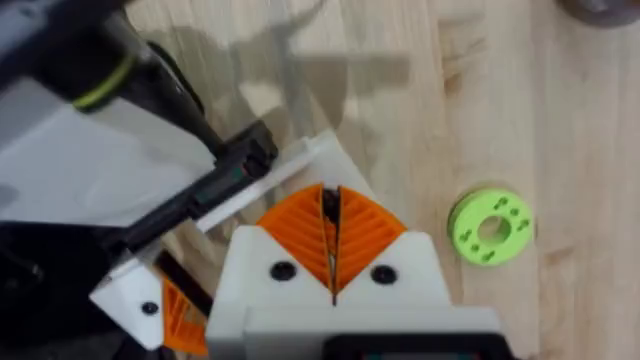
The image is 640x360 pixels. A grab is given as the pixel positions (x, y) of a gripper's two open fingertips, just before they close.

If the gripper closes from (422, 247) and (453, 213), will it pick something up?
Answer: No

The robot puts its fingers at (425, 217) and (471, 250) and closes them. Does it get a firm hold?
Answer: No

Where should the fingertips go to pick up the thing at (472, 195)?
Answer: [[452, 257], [484, 225]]

